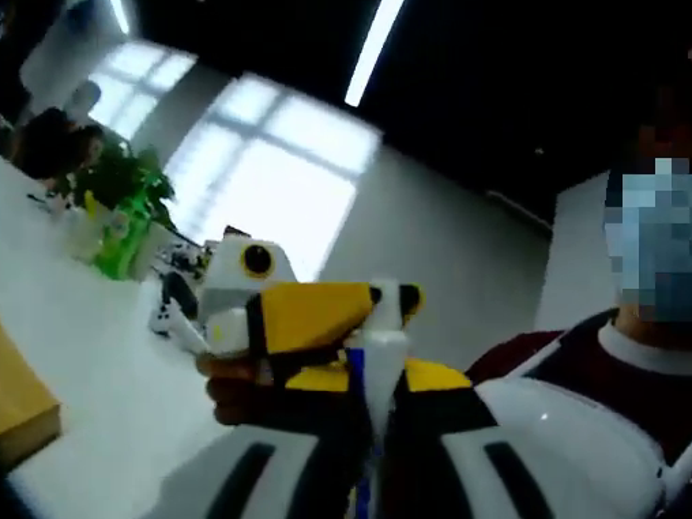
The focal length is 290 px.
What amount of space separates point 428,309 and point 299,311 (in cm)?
248.9

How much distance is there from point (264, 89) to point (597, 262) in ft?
11.06

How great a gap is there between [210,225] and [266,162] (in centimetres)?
74.4

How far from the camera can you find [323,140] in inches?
99.32

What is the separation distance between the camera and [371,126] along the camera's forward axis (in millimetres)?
2640

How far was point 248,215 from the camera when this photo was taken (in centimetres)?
230.3

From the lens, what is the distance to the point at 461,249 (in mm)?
2583

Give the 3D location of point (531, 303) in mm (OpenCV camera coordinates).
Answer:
(2026, 527, 2642)

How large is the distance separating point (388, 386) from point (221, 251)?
15.6cm

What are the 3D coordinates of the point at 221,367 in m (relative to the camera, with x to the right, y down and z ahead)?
(-0.075, 0.064, 0.149)

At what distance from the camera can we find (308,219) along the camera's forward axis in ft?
7.84

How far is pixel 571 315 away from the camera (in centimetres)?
157.0

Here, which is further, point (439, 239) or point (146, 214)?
point (439, 239)

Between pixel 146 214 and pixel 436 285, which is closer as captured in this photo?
pixel 146 214

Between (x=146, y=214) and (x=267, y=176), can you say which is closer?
(x=146, y=214)

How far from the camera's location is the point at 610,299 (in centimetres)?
121.9

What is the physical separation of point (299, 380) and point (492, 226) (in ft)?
9.98

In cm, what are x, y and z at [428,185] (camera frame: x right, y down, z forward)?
(79.9, -71.6, 263.5)

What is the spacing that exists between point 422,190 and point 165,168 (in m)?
2.51

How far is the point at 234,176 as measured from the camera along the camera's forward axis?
7.627ft

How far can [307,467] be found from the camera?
0.06 m
